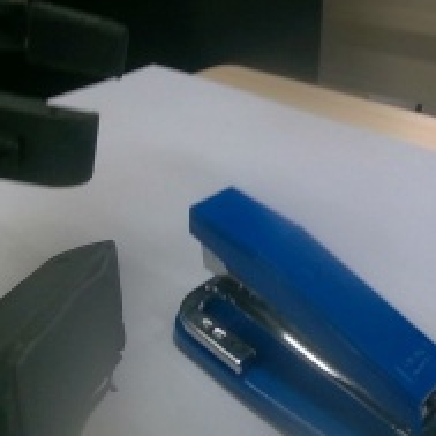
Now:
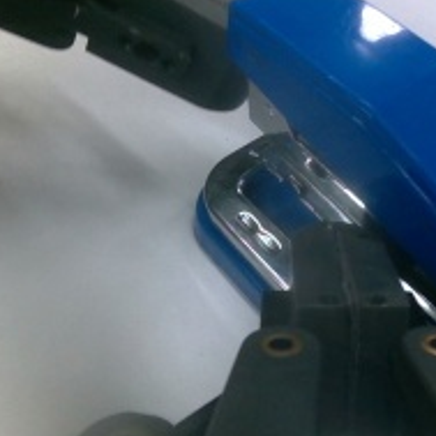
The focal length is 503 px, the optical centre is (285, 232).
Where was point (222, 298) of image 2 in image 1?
[195, 376]
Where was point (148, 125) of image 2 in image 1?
[139, 279]
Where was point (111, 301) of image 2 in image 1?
[124, 385]
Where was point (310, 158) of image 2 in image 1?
[240, 284]
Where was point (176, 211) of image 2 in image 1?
[163, 328]
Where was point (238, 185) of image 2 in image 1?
[200, 305]
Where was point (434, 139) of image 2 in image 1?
[292, 263]
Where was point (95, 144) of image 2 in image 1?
hidden
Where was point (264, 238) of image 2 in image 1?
[217, 332]
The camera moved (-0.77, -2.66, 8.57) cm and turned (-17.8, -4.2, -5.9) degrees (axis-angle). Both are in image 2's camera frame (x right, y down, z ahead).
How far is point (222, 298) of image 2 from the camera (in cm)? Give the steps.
Match in image 1: (195, 376)
Lens distortion: small
Corrected for the turn = (195, 376) rotated by (17.8, 4.2, 5.9) degrees = (230, 208)
Shift in y = 208 - 298 = -90 px
Pixels from centre = 208 - 232 = -24 px
Depth = (focal length * move down - pixels from centre * move ahead) / shift = (503 * (-2.66) - (-24) * 8.57) / (-90) = (-1337.98 - (-205.68)) / (-90) = -1132.3 / (-90) = 12.6 cm
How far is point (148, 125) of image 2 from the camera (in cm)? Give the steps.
Match in image 1: (139, 279)
Lens distortion: small
Corrected for the turn = (139, 279) rotated by (17.8, 4.2, 5.9) degrees = (180, 108)
Shift in x = 180 - 148 = 32 px
Pixels from centre = 180 - 285 = -105 px
Depth = (focal length * move right - pixels from centre * move ahead) / shift = (503 * (-0.77) - (-105) * 8.57) / 32 = (-387.31 - (-899.85)) / 32 = 512.54 / 32 = 16.0 cm
